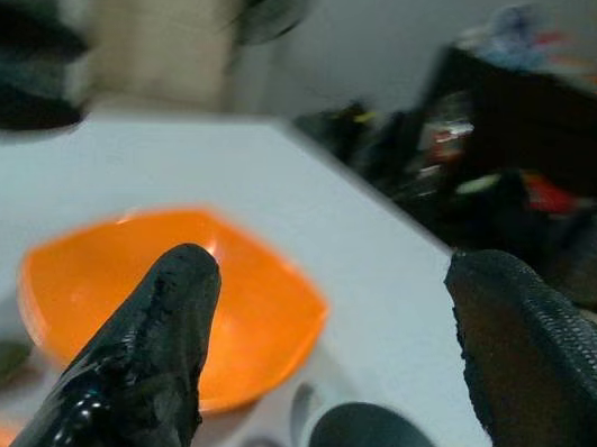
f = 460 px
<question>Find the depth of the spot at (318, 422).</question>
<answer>0.208 meters.</answer>
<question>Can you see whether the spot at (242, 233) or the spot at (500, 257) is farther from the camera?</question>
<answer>The spot at (242, 233).</answer>
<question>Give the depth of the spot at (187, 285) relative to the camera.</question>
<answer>0.078 meters.</answer>
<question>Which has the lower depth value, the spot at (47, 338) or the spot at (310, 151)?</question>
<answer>The spot at (47, 338).</answer>
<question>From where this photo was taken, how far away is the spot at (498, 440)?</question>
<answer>0.076 meters.</answer>
